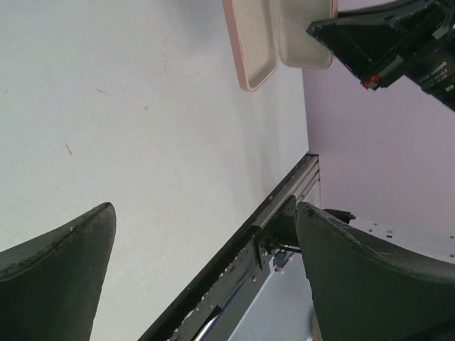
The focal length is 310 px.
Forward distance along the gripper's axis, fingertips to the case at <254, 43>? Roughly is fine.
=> 10 in.
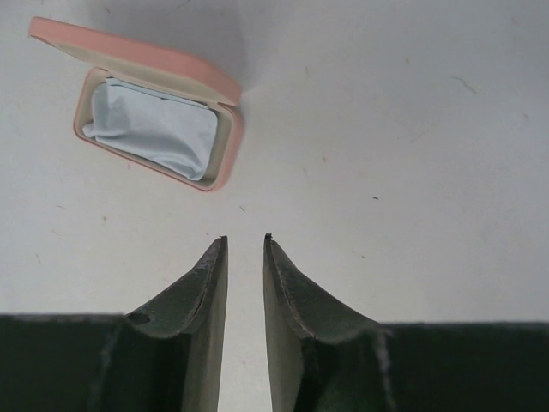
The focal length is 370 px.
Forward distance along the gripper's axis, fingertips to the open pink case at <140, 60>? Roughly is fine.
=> 5 in.
